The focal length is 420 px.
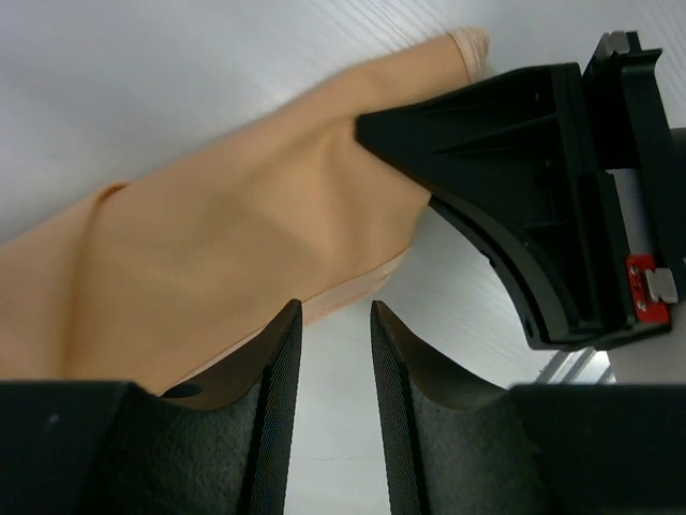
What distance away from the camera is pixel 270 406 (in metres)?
0.079

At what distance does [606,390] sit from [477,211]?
13.3 centimetres

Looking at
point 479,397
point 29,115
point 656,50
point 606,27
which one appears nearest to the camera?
point 479,397

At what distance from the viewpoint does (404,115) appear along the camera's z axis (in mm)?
182

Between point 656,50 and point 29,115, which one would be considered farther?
point 29,115

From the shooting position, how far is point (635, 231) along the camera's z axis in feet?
0.414

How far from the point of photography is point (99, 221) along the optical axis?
182 millimetres

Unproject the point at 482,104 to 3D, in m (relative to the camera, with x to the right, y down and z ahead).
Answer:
(0.057, -0.065, 0.173)

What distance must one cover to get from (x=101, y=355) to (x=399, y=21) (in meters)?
0.209

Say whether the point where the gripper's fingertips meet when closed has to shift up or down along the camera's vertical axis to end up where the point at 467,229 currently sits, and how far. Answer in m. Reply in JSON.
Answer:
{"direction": "up", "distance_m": 0.032}

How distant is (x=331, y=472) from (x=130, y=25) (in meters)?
0.257

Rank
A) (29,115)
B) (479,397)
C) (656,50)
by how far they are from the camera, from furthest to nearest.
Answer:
(29,115)
(656,50)
(479,397)

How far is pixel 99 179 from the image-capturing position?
6.95 inches

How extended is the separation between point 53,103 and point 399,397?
0.578 feet

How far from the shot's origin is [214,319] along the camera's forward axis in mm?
206

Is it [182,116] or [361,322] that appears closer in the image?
[182,116]

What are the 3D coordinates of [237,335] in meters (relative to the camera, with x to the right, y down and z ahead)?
(-0.054, 0.037, 0.211)

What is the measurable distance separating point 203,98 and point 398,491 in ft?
0.547

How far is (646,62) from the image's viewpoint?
0.448 feet

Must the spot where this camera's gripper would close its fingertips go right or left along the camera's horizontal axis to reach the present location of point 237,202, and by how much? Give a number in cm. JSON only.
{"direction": "left", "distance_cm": 4.6}

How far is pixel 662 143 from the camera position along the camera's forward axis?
0.427 feet

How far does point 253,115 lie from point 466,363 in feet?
0.622

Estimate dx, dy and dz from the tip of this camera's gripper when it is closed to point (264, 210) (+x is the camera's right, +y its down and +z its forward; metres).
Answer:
(-0.035, -0.042, 0.048)

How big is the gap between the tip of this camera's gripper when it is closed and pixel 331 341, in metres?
0.086

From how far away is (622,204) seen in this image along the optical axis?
0.420ft

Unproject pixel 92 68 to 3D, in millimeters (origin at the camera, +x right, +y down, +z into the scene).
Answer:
(-100, -77, 164)

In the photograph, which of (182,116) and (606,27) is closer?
(182,116)
